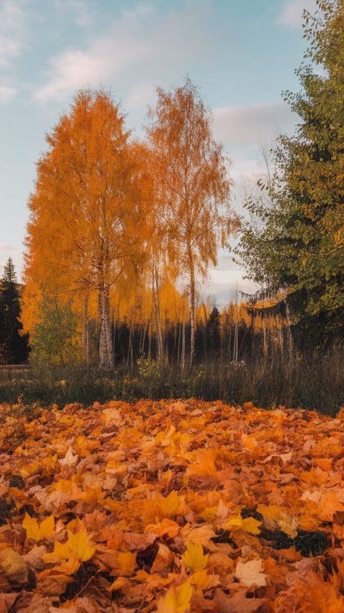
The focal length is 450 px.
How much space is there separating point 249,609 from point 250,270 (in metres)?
13.0

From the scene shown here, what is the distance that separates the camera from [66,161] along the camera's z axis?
14663 millimetres

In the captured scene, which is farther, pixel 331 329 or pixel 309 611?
pixel 331 329

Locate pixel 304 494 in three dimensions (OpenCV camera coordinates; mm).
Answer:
(646, 914, 2174)

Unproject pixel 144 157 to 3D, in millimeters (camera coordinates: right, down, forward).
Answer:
(-996, -5334, 15972)

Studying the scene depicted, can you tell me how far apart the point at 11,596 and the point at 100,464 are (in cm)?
173

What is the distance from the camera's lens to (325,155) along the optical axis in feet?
45.1

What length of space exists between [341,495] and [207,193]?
587 inches

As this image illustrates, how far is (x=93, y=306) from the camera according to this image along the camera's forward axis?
71.7 feet

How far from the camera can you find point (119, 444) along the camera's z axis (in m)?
3.52

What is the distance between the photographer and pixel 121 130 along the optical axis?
14882 millimetres

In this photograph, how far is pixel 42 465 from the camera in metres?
2.97

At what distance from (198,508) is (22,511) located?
36.8 inches

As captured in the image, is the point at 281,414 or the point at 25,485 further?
the point at 281,414

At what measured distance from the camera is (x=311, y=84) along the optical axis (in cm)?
1216

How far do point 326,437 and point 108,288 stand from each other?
1199 cm

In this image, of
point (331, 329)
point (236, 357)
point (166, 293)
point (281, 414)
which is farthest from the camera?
point (166, 293)

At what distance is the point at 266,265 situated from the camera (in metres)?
12.8

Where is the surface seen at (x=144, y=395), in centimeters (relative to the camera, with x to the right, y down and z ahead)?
(-43, 142, 706)

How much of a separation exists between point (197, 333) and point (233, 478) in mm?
35881

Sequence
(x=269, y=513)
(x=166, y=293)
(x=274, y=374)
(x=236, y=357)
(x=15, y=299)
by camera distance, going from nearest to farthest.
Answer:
1. (x=269, y=513)
2. (x=274, y=374)
3. (x=236, y=357)
4. (x=166, y=293)
5. (x=15, y=299)

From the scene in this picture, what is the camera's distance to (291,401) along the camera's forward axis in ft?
21.2
